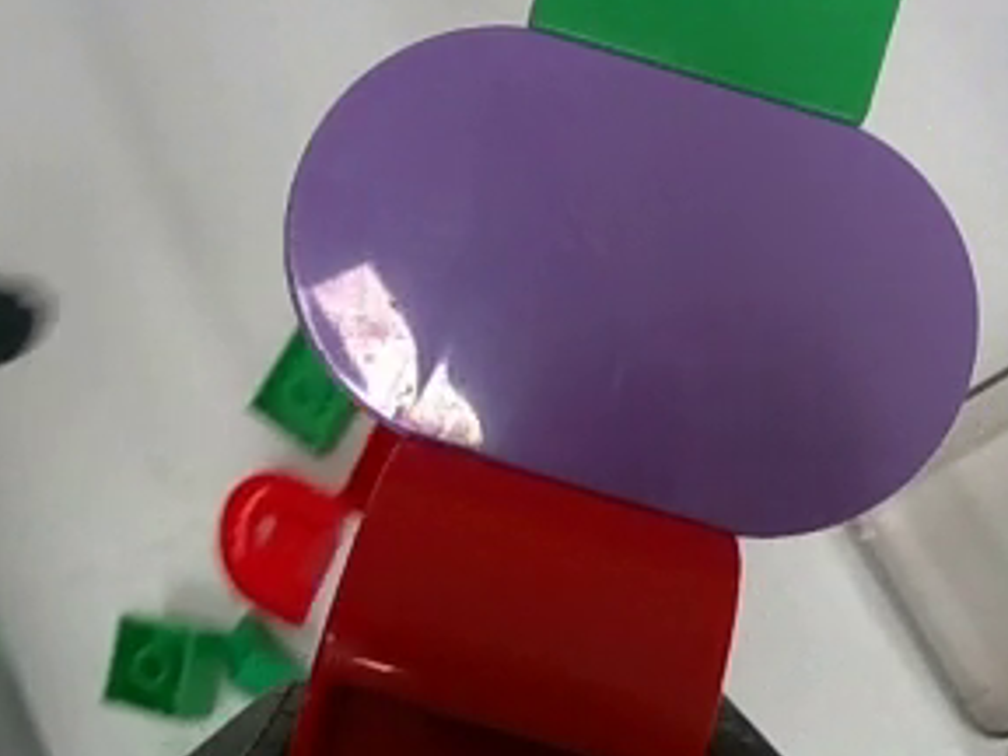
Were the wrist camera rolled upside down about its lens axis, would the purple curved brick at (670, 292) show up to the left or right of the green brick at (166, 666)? left
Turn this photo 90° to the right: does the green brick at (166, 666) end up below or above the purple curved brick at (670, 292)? above
